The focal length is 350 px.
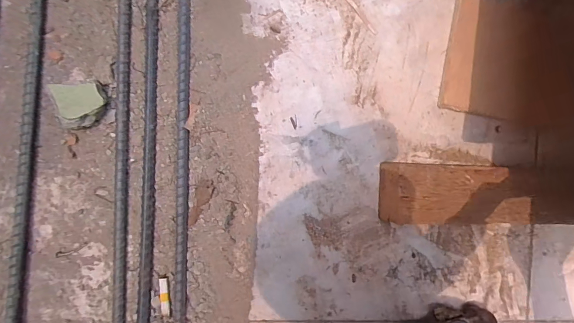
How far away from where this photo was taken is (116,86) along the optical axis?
1.197 ft

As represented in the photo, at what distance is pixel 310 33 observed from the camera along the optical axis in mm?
402

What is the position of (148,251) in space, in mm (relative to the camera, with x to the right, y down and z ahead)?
(-144, 93, 370)

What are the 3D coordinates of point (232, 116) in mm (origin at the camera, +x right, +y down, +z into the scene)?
(-60, -49, 386)

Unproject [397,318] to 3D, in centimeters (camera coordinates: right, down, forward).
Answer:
(13.0, 18.5, 41.8)

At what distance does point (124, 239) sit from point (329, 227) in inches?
8.68

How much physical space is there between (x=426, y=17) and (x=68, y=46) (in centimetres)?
40.0

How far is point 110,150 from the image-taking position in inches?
14.51

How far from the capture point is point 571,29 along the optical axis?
1.438ft

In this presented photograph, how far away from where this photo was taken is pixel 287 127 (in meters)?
0.40

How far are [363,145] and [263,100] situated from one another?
0.13m

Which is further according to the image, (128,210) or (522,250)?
(522,250)

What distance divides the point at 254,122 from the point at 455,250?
0.28 meters

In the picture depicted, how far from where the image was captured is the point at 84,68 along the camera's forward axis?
14.31 inches

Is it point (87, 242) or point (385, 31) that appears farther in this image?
point (385, 31)

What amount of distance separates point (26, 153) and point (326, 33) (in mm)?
337

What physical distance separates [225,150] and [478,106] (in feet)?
0.99

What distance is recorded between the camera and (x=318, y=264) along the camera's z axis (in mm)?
405

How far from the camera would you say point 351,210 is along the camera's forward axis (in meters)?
0.41

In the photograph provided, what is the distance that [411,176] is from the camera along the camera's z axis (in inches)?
14.49

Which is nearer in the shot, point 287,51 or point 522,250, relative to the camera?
point 287,51
